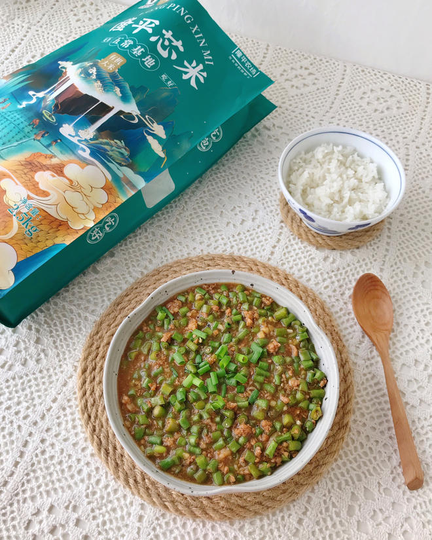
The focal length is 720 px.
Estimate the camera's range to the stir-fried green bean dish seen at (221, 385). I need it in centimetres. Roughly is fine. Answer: ~63 centimetres.
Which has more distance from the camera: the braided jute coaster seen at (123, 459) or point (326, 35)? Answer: Point (326, 35).
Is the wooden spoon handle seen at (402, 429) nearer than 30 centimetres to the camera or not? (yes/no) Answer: No.
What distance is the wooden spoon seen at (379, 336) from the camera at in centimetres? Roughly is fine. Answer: ~67 centimetres.
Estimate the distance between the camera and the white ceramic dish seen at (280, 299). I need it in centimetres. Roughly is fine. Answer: ~65 centimetres.
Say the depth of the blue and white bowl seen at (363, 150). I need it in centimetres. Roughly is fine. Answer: ~72 centimetres.
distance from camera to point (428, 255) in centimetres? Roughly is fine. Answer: ~72 centimetres.
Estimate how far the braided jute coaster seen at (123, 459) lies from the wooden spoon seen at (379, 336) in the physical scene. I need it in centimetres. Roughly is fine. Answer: ~26 centimetres.
